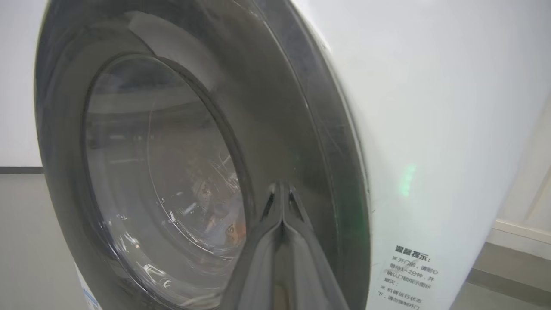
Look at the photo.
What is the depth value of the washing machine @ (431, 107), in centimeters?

About 10.2 centimeters

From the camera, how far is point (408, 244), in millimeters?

About 117 millimeters

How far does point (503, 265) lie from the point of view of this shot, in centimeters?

About 71.4 centimeters

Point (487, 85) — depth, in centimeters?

About 9.1 centimeters

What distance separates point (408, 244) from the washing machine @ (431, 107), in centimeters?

About 7.6 centimeters

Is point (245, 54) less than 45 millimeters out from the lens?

Nope

